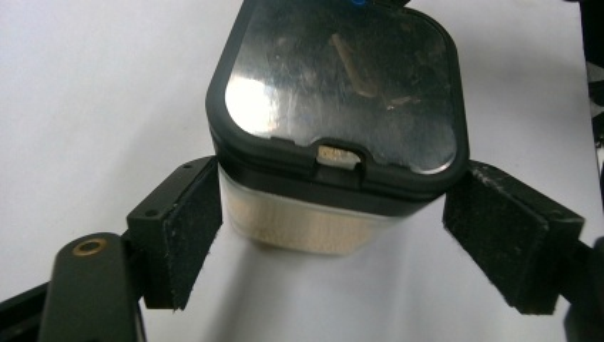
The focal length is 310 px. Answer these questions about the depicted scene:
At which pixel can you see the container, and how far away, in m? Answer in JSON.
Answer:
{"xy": [342, 93], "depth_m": 0.084}

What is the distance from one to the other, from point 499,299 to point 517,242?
0.107 metres

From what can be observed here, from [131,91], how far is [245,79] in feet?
0.437

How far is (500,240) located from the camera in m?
0.078

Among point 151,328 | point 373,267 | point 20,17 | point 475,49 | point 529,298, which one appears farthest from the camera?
point 475,49

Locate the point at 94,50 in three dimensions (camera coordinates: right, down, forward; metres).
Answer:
(-0.126, -0.073, 0.187)

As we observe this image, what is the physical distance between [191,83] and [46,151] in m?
0.083

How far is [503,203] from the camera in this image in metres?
0.077

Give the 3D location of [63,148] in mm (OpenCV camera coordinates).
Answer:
(-121, -11, 157)

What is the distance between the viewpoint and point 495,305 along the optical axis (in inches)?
6.06

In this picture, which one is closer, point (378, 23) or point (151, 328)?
point (378, 23)

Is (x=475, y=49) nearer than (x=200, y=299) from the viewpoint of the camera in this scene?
No

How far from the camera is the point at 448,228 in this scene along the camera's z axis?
10.0cm

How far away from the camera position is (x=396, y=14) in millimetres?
93

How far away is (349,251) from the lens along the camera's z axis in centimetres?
14.8

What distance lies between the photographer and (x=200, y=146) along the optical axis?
16.9 cm

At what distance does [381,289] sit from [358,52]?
0.373 ft

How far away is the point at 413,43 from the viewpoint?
0.090 metres
